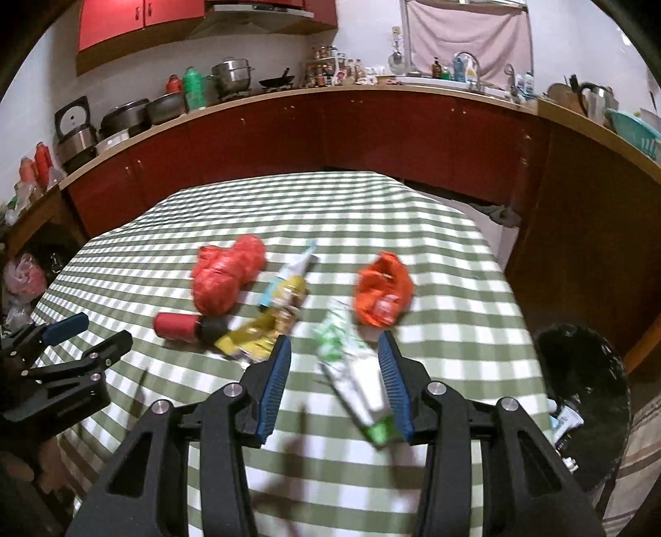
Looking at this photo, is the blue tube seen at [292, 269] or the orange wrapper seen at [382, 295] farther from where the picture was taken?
The blue tube is more distant.
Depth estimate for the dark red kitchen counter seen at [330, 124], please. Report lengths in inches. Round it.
67 inches or so.
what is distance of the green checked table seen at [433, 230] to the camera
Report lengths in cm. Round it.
The depth is 26 centimetres.
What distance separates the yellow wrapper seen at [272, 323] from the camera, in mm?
Around 176 millimetres.
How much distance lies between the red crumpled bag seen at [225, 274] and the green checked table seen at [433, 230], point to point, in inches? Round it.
The distance is about 9 inches.
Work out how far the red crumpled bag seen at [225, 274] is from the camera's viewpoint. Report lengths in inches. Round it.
Approximately 8 inches.
